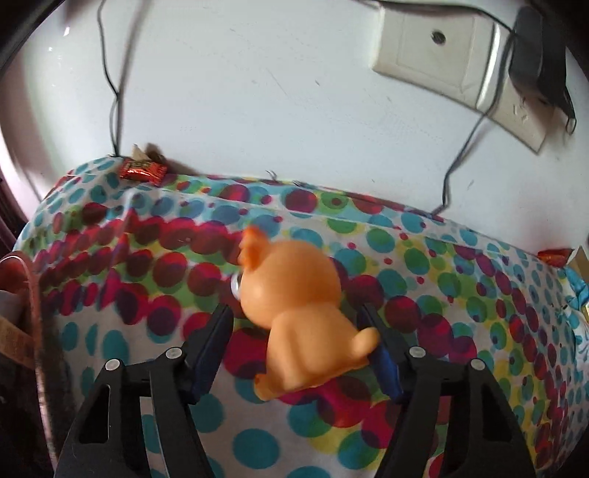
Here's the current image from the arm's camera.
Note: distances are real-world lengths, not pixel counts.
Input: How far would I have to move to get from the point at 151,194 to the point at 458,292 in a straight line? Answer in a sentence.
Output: The distance is about 299 mm.
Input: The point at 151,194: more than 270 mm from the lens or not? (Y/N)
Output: N
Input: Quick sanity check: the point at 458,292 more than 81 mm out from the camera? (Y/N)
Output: Y
